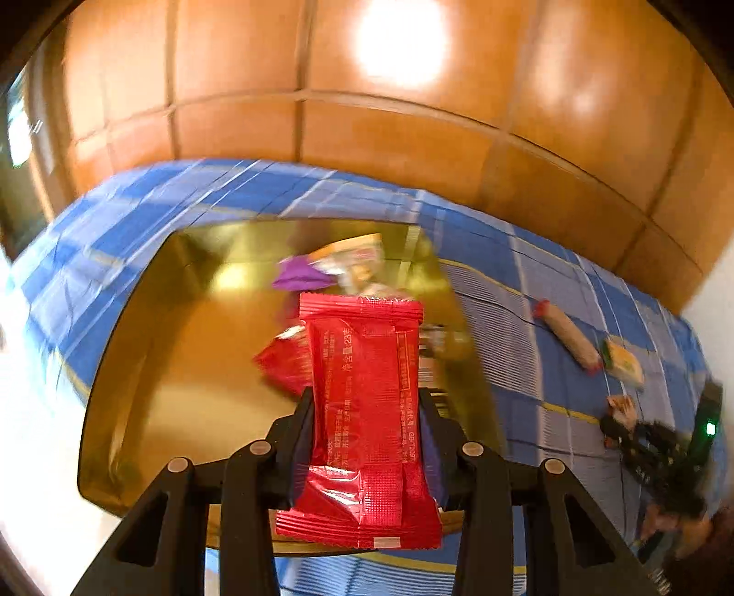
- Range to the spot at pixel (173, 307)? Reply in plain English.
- Close to 24.1 cm.
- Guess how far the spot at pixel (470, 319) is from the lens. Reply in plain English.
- Around 27.7 cm.
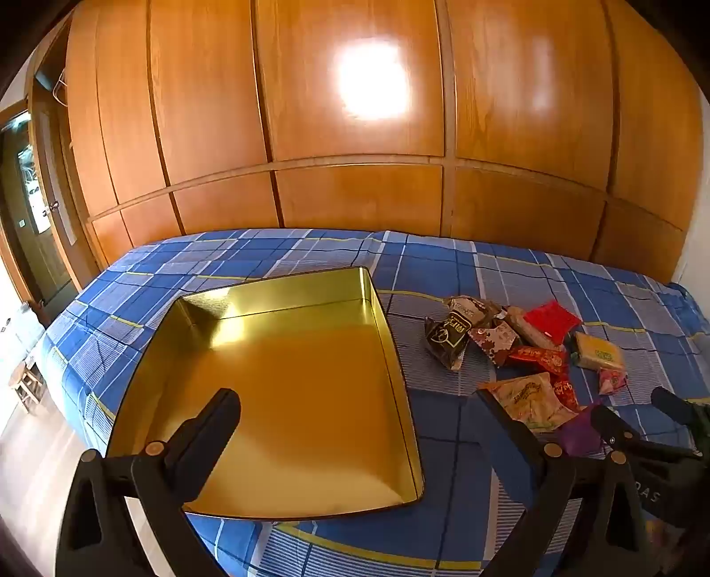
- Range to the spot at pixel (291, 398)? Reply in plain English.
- Close to 25.8 cm.
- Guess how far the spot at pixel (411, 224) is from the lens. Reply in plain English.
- Around 55.3 cm.
